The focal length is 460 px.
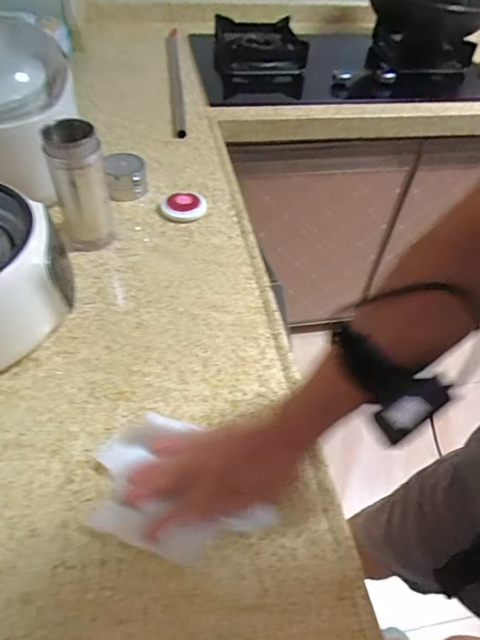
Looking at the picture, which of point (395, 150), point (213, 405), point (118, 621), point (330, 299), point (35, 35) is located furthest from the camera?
point (330, 299)

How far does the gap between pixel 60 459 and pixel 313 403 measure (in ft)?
0.83

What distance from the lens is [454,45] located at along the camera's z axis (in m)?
1.06

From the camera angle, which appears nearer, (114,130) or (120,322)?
(120,322)

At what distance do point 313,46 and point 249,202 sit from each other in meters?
0.40

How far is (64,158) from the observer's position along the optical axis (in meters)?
0.54

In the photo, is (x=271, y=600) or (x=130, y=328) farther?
(x=130, y=328)

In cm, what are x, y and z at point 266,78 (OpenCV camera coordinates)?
(6.4, -57.5, 108.4)

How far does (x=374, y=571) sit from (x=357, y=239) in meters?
0.81

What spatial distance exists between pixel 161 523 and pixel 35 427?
171mm

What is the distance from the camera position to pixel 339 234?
1232 millimetres

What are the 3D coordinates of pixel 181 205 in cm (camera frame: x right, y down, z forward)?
(-9.1, -17.9, 71.2)

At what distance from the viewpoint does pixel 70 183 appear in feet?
1.90

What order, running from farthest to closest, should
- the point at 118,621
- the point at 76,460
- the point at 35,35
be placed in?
the point at 35,35 → the point at 76,460 → the point at 118,621

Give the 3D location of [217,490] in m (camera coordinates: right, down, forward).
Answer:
(-0.020, 0.152, 0.405)

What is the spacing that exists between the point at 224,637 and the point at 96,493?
0.17m

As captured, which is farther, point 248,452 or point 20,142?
point 20,142

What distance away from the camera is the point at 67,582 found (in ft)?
1.25

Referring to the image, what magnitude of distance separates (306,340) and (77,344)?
1056 millimetres

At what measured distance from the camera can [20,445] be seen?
0.46 m

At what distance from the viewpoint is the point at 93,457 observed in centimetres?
45.2

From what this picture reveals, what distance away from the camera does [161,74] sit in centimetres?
105.5

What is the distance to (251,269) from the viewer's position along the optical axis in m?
0.64
